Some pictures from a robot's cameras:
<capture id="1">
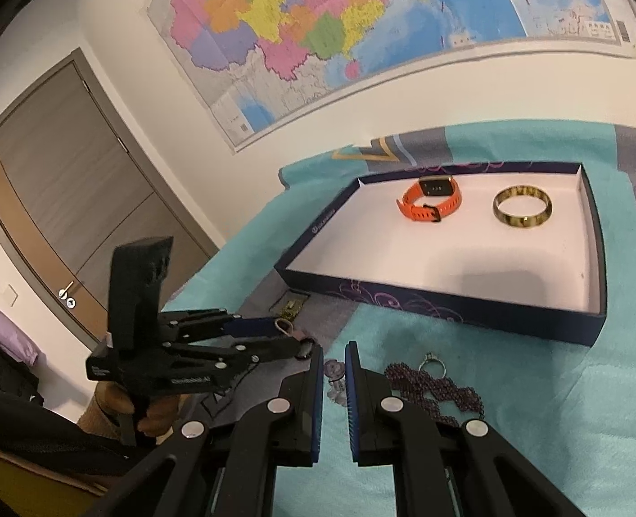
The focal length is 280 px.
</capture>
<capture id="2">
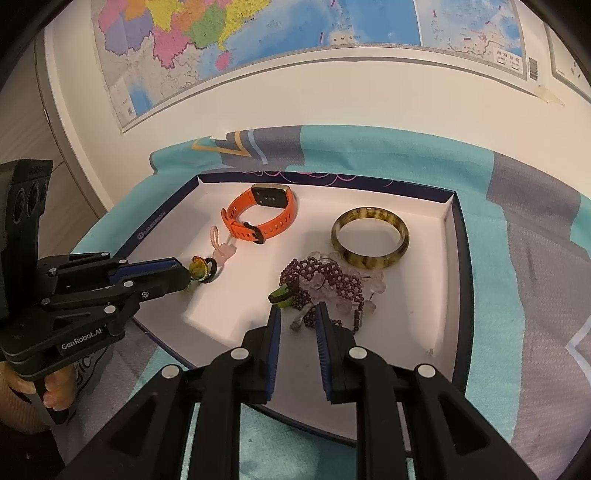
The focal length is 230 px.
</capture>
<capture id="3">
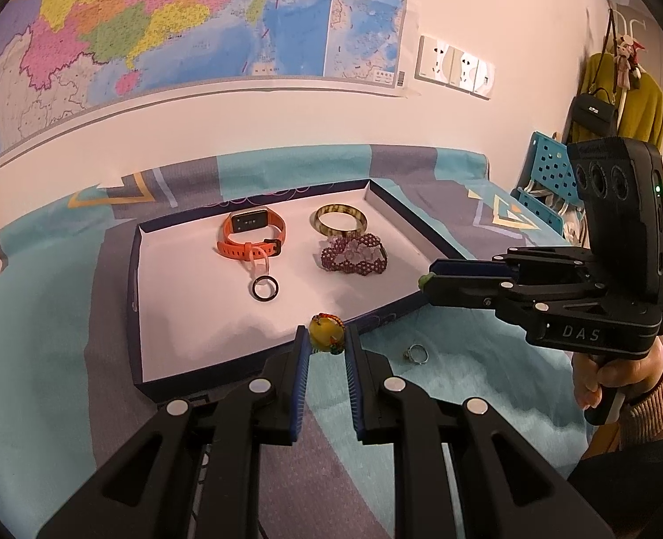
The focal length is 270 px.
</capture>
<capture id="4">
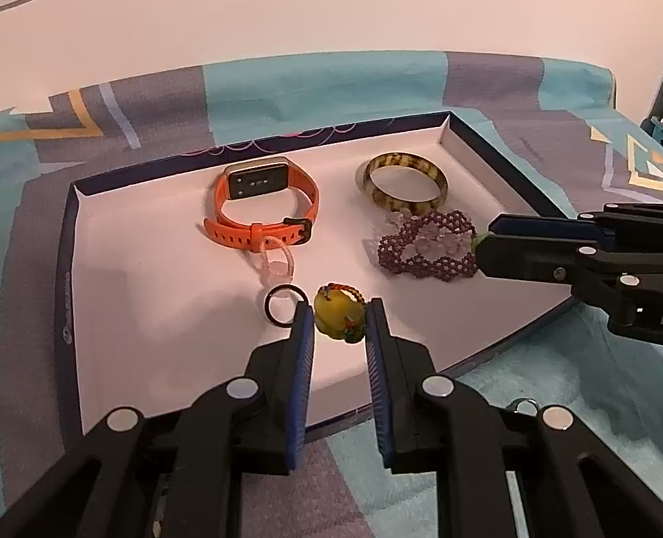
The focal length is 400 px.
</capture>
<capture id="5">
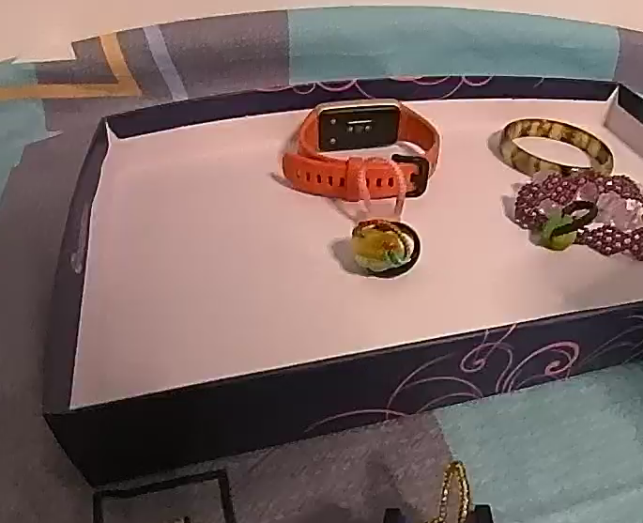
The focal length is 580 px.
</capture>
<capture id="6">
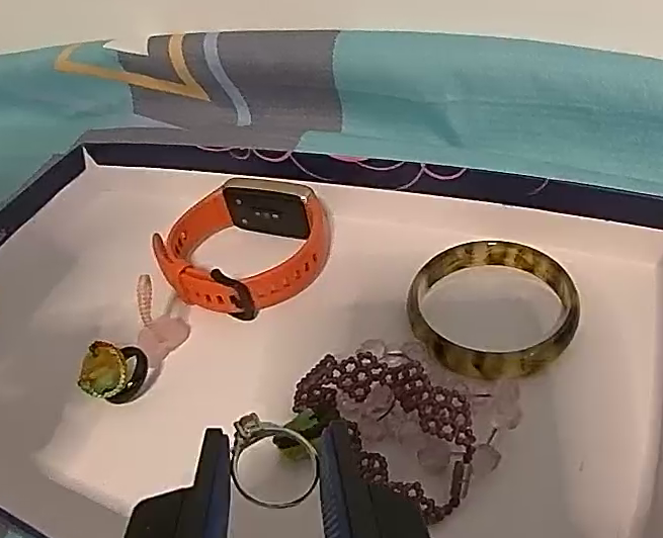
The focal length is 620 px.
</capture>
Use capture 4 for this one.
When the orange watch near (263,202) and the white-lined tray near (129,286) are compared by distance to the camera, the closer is the white-lined tray.
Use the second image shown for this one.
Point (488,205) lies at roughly 16.8 cm from the camera.
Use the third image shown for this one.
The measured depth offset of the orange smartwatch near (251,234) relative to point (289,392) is 20.4 cm.
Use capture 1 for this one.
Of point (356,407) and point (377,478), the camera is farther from point (377,478).
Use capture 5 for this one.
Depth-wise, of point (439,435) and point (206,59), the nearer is point (439,435).
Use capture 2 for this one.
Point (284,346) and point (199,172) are 36.7 cm apart.
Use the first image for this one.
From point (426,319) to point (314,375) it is 12.6 cm.
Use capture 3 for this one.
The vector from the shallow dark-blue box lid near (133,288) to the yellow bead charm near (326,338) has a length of 17.2 cm.
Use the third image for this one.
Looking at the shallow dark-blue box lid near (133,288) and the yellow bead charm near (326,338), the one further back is the shallow dark-blue box lid.
